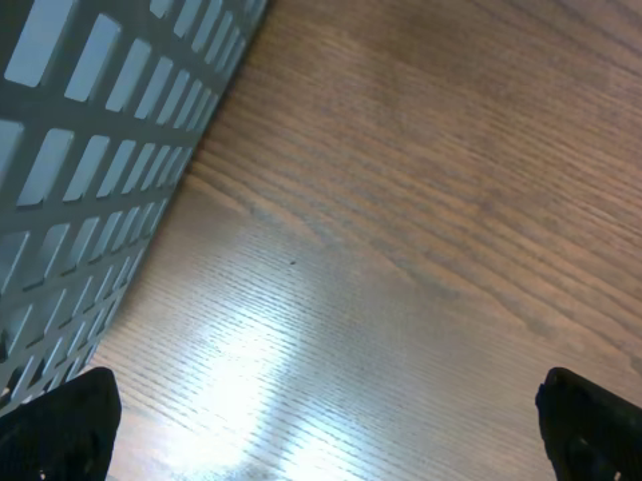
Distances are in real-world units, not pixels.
As the crow flies, point column 288, row 246 to point column 535, row 314 is 18.8 cm.
The z-distance from the camera to point column 621, row 461 is 6.5 cm.
The range from the camera to point column 535, row 314 is 31.5 cm.
The segment joining point column 621, row 461 and point column 599, row 263 has a length of 28.8 cm.
Relative to the camera, point column 379, row 140 sits at a depth of 31.2 cm.
Relative to the camera, point column 359, row 246 sits at a depth of 32.0 cm.
Straight-line distance, point column 359, row 246 to point column 516, row 448: 19.6 cm.
